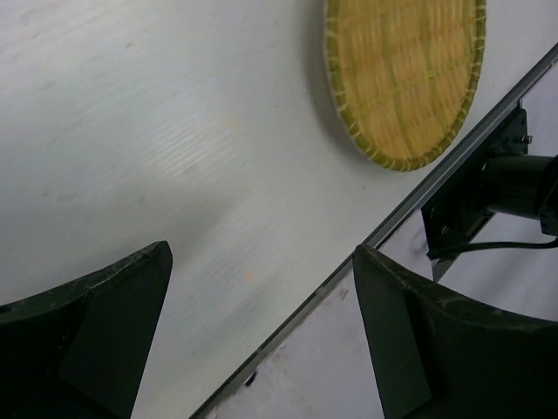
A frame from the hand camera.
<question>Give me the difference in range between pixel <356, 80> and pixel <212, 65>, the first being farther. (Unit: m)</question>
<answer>The camera's distance to pixel <356, 80> is greater than its distance to pixel <212, 65> by 0.042 meters.</answer>
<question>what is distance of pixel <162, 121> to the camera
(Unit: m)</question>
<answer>Looking through the camera, pixel <162, 121> is about 0.167 meters away.</answer>
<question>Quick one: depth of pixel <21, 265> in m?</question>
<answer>The z-distance from the camera to pixel <21, 265> is 0.146 meters.</answer>
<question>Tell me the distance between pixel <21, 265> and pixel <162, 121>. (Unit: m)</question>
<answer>As the crow flies, pixel <21, 265> to pixel <162, 121> is 0.089 meters.</answer>
